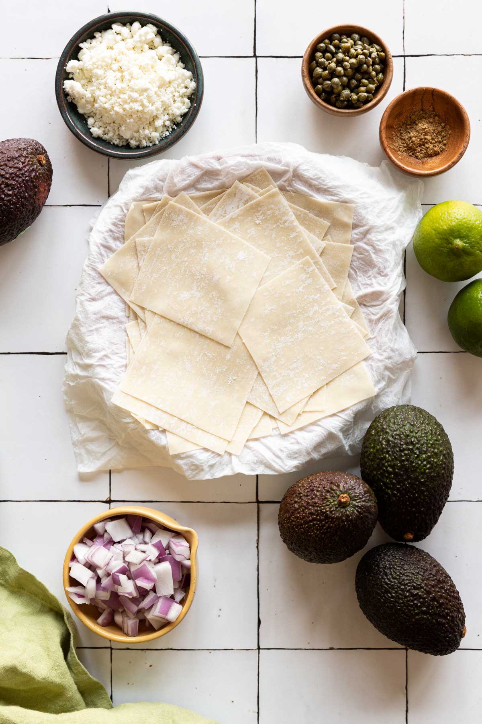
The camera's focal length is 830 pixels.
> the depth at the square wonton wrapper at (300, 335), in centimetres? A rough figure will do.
62 centimetres
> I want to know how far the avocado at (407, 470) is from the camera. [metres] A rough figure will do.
0.58 metres
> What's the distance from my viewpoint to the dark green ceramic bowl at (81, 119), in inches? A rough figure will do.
25 inches
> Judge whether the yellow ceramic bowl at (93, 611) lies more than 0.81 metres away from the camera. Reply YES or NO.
NO
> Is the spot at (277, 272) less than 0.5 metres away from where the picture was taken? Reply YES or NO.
NO
